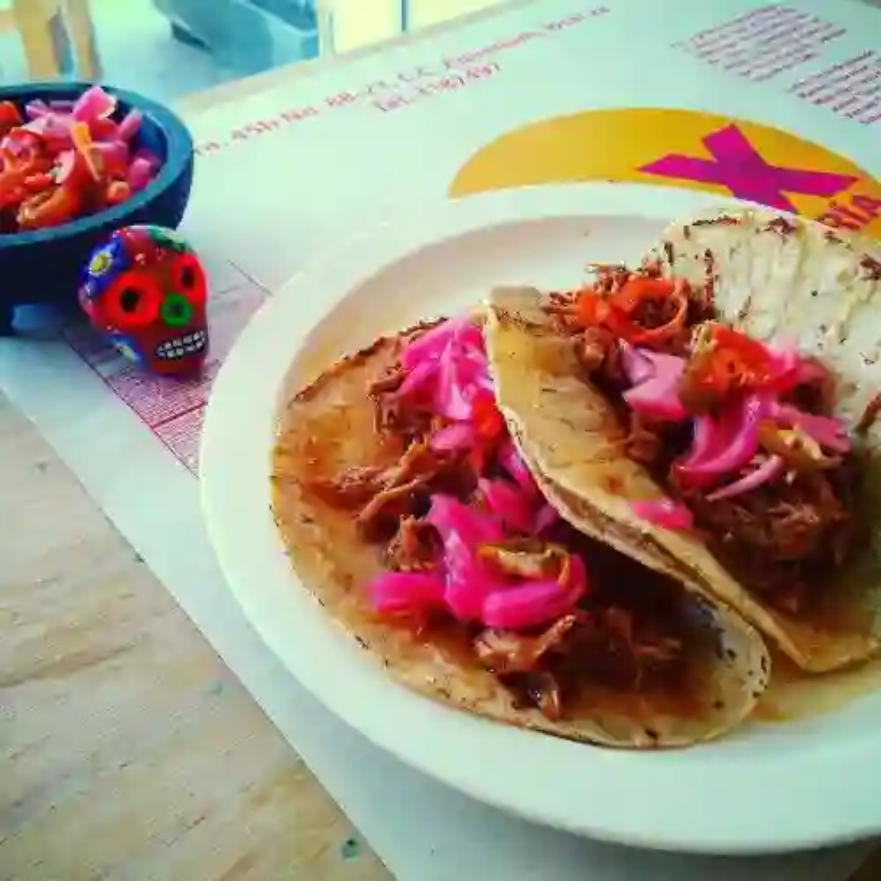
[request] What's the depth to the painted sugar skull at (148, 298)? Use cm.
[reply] Roughly 49.3 cm
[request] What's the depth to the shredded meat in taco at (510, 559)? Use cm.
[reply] Roughly 41.1 cm
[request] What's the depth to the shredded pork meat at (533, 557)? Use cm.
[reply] Roughly 41.1 cm
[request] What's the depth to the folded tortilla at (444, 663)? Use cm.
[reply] Roughly 39.9 cm
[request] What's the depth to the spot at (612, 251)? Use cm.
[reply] Roughly 55.0 cm
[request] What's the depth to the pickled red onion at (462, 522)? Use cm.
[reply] Roughly 42.9 cm
